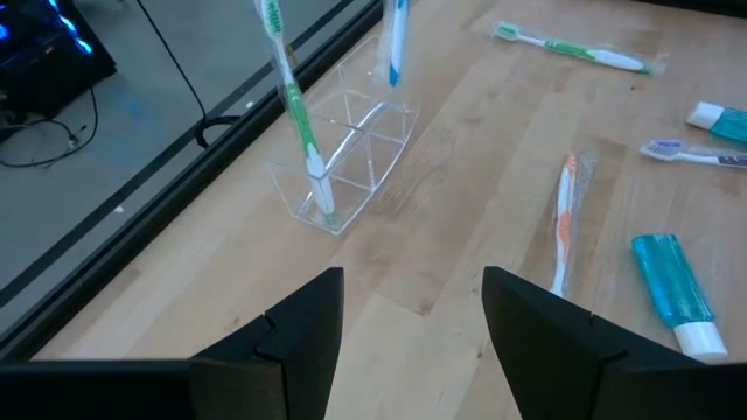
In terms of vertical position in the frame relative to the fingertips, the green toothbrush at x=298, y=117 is further up.
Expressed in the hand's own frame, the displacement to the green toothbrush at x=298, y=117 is 7.5 centimeters to the left, 2.4 centimeters up and 22.3 centimeters forward.
